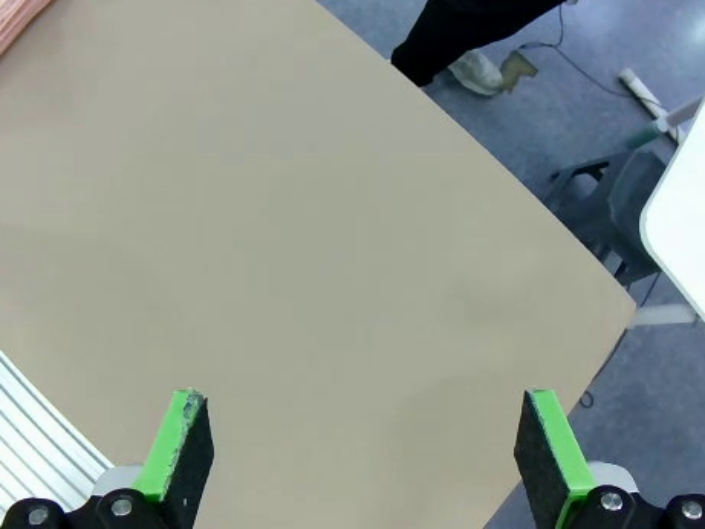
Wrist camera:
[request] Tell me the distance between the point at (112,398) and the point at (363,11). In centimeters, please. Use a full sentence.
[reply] Measured point to point, the point at (112,398) and the point at (363,11) are 149.5 cm apart.
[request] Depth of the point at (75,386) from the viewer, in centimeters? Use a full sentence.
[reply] The point at (75,386) sits 57.9 cm from the camera.
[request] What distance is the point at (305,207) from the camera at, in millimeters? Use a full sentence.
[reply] The point at (305,207) has a depth from the camera of 655 mm.
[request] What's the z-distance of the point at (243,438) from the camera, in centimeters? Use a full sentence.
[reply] The distance from the camera to the point at (243,438) is 60.8 cm.
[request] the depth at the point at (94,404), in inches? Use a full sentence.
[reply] The point at (94,404) sits 22.8 in from the camera.
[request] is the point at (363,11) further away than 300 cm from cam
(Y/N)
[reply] N
